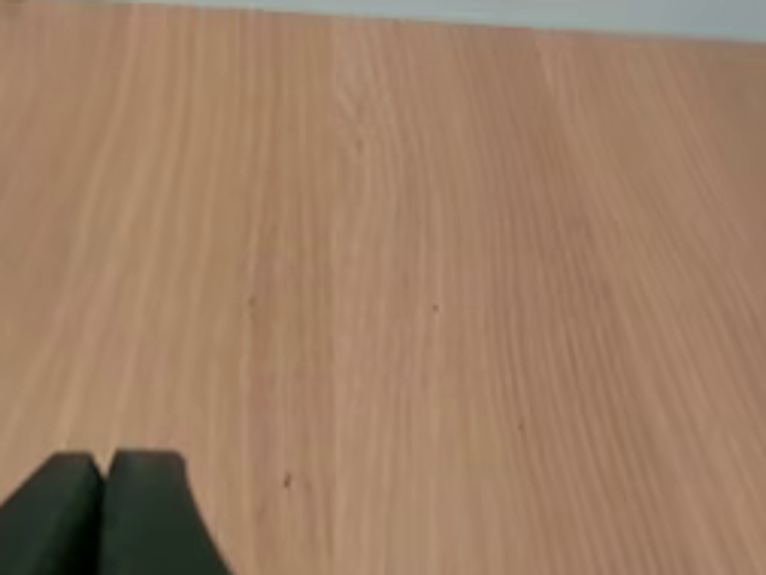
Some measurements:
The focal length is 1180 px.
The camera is 21.9 centimetres above the table.
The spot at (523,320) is 0.0 centimetres above the table.
